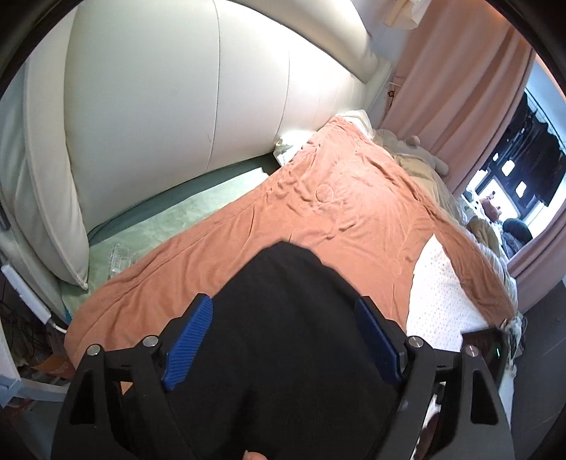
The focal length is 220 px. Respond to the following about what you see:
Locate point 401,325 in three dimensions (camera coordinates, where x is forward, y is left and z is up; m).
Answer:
(0.419, -0.279, -0.198)

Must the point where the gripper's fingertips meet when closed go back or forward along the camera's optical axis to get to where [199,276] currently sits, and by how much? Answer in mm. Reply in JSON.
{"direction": "forward", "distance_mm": 182}

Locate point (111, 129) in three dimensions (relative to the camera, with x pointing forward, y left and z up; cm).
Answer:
(16.9, 19.5, 12.6)

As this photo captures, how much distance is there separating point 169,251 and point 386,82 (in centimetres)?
149.6

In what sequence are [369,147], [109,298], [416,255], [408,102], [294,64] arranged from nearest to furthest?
1. [109,298]
2. [294,64]
3. [416,255]
4. [369,147]
5. [408,102]

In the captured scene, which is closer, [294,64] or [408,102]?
[294,64]

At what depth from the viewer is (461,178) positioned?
41.78 inches

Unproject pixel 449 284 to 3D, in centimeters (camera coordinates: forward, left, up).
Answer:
(61.9, -63.3, -17.0)

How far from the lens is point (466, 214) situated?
106.2cm

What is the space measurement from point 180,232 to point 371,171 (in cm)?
60.5

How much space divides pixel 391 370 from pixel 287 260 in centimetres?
21.6

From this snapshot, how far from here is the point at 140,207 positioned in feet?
1.083

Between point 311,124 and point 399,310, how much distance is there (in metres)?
0.596

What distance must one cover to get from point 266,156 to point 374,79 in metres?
1.026

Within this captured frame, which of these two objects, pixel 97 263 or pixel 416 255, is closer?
pixel 97 263

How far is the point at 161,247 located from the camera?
0.296m

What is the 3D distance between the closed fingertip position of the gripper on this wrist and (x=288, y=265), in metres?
0.139

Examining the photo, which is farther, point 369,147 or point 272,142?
point 369,147

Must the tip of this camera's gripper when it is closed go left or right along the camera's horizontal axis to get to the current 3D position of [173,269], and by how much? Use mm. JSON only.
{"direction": "left", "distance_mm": 158}

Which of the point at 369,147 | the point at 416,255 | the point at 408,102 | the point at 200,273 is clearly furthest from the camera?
the point at 408,102

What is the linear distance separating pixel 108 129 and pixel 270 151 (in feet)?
1.462

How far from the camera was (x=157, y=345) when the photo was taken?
66 mm

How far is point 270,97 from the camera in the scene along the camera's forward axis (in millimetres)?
382

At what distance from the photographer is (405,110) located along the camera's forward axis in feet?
3.500

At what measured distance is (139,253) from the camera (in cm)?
28.3

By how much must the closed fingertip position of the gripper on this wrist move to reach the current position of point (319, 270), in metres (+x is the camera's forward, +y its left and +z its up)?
(0.146, -0.051, -0.006)

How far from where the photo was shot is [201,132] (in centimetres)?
30.1
